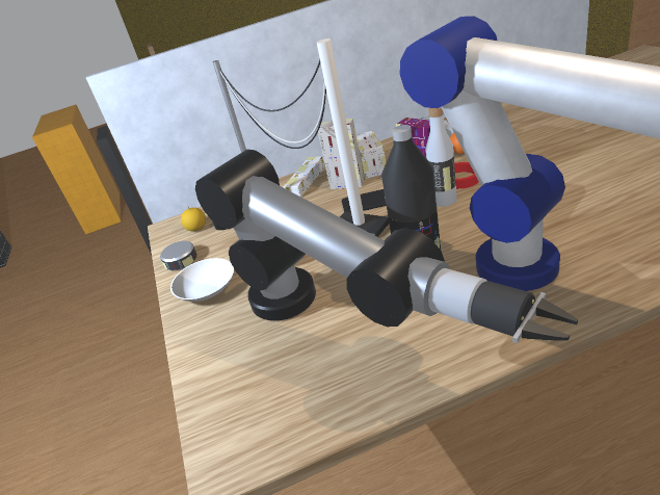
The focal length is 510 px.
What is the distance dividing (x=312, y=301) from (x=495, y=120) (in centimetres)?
46.6

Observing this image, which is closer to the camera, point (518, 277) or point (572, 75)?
point (572, 75)

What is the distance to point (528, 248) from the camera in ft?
2.996

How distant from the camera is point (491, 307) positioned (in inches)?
26.14

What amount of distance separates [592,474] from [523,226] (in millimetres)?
881

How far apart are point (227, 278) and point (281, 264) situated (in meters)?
0.242

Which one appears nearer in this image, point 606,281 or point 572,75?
point 572,75

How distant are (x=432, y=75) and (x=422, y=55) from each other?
34 millimetres

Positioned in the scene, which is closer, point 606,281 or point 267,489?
point 267,489

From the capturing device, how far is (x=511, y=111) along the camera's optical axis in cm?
157.9

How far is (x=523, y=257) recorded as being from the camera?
0.923 meters

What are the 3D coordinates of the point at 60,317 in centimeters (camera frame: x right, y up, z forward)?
(-132.1, -34.4, 242.8)

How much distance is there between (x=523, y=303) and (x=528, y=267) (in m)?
0.306

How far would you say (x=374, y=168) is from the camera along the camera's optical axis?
140.2cm

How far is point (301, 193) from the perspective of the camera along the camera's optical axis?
1.402 m

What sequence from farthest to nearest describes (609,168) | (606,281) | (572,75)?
(609,168) → (606,281) → (572,75)

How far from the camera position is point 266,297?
1.006 m

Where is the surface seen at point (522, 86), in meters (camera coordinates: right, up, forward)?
(0.272, 0.228, 0.749)

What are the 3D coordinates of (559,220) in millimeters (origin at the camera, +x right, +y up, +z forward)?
(471, 54, 1084)

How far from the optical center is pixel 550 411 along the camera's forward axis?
1530 millimetres

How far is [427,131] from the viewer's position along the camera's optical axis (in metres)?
1.183

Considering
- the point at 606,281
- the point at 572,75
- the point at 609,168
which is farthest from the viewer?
the point at 609,168

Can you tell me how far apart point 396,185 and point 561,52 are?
301mm
